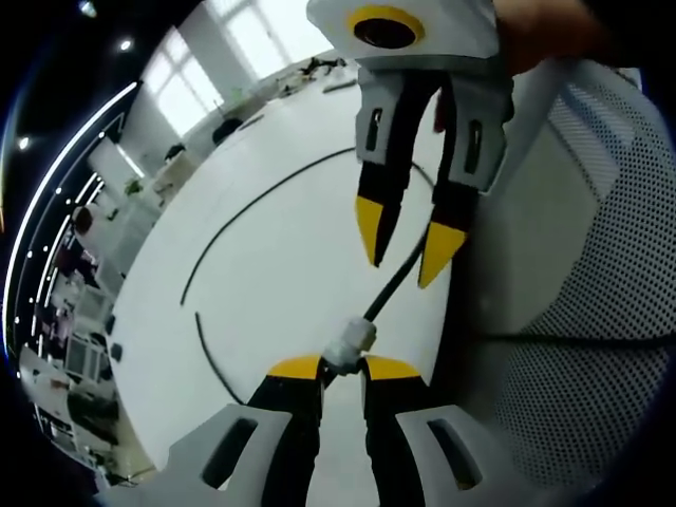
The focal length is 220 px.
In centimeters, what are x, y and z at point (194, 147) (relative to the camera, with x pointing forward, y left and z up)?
(125.1, 108.2, 80.1)

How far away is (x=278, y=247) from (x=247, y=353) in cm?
16.7

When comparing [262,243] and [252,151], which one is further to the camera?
[252,151]

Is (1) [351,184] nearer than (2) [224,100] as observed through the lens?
Yes

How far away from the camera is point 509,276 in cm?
18.6

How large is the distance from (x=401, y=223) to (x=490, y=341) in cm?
18.0

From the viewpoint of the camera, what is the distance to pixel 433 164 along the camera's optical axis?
12.68 inches

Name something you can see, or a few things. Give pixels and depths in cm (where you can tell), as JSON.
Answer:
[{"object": "white cable gland", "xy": [349, 339]}, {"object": "black cable", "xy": [396, 282]}, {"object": "white table", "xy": [274, 274], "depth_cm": 31.5}]

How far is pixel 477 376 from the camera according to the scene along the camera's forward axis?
150mm

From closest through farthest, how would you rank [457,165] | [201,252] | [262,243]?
[457,165] → [262,243] → [201,252]

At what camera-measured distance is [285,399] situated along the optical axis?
0.069 m

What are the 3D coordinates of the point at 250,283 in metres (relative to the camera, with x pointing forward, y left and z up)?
(0.321, 0.138, -0.043)

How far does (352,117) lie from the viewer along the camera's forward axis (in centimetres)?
53.8

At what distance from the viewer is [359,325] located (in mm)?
109

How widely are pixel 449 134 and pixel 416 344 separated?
0.181 meters

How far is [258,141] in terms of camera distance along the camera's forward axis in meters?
0.734

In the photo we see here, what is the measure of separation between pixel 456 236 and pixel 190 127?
4.246 meters

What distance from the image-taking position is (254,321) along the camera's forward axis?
11.02 inches
